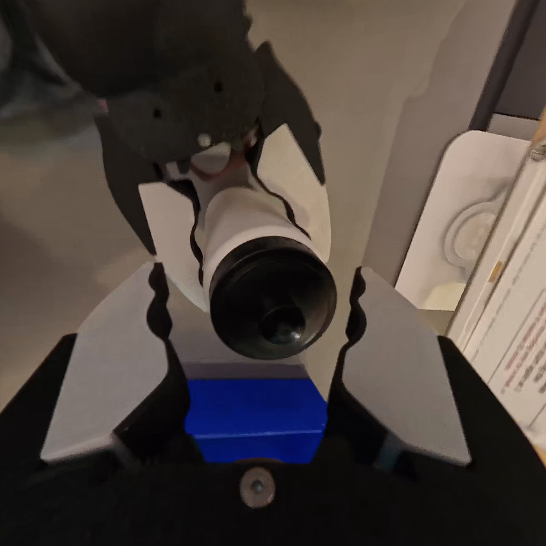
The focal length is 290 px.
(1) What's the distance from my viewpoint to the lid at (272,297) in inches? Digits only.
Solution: 5.2
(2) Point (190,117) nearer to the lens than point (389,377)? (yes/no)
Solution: no
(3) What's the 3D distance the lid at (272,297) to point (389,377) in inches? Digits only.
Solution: 2.6
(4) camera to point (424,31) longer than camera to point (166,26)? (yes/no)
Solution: yes
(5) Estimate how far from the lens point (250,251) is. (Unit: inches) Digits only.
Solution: 5.2
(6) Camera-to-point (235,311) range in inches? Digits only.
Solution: 5.3
